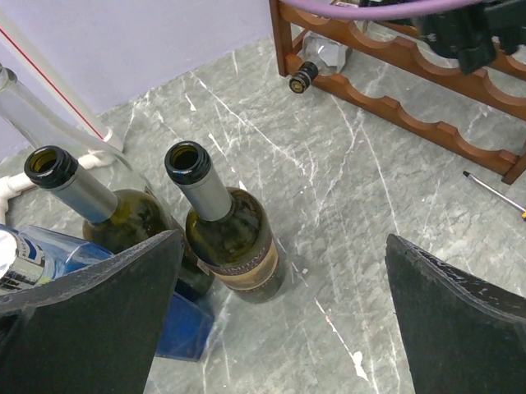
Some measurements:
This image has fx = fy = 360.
A horizontal scan of the image sees the wine bottle at (227, 226) before the dark bottle at (125, 215). At which edge, right or left, does the scan finish?
=> left
Which vertical edge of the picture, left or right, is furthest from the dark bottle at (125, 215)?
=> right
